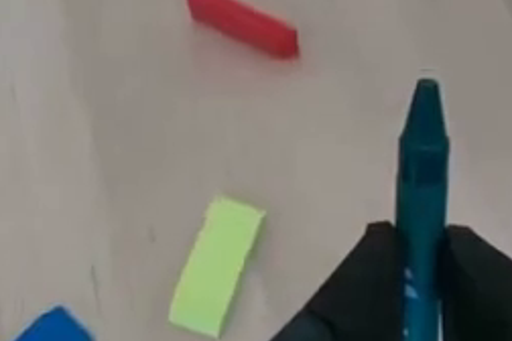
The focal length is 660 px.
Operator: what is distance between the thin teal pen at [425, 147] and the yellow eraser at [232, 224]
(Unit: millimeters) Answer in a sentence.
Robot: That's roughly 159 mm.
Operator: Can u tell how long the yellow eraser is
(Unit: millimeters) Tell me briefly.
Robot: Around 50 mm long.
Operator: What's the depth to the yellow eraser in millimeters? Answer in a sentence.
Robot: The camera is 248 mm from the yellow eraser.
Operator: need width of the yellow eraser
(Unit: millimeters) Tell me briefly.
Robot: Probably around 20 mm.
